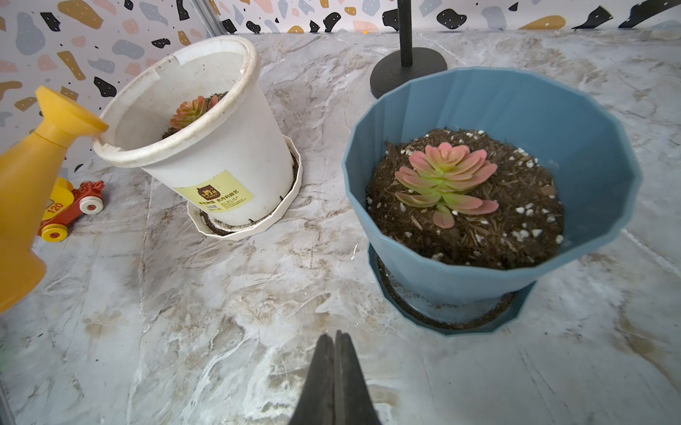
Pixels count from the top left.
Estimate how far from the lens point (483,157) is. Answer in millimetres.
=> 151 mm
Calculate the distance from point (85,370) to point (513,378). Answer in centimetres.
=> 41.7 cm
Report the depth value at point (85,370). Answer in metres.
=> 0.262 m
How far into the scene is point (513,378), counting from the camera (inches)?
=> 6.8 in
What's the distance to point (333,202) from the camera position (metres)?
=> 0.289 m
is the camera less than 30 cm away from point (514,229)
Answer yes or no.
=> Yes
